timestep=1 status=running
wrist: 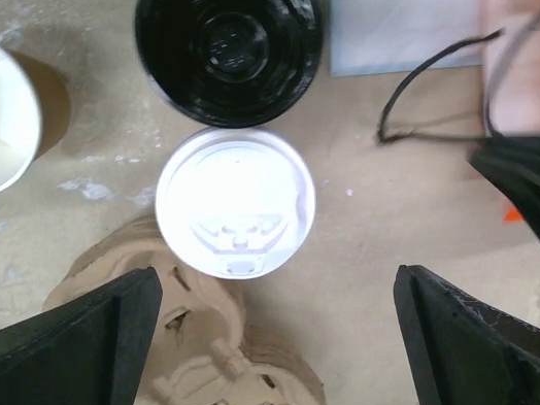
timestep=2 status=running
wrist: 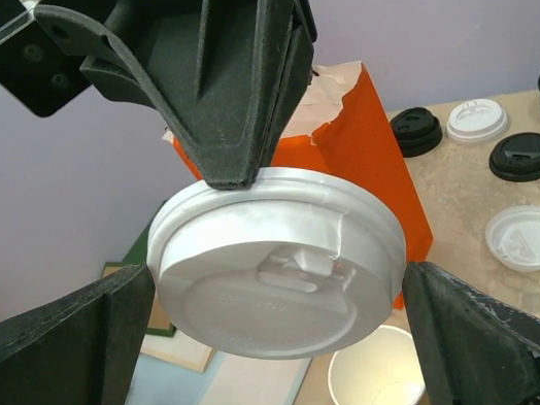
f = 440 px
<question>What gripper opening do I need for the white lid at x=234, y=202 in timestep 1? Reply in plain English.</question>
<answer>About 8.6 cm, judging by the image.</answer>
